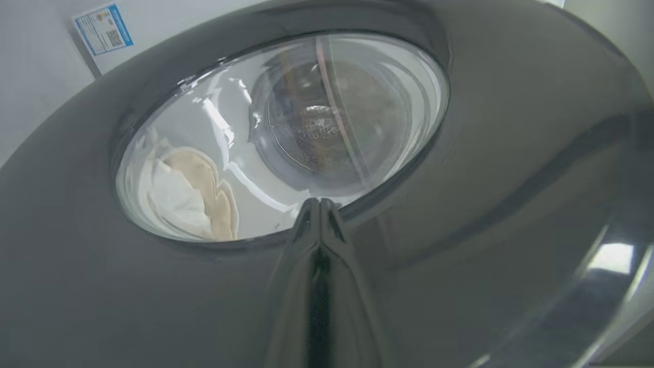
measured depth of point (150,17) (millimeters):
417
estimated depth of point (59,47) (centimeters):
47.8
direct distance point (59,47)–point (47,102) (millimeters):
121
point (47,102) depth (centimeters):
45.9
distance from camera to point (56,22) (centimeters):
44.9
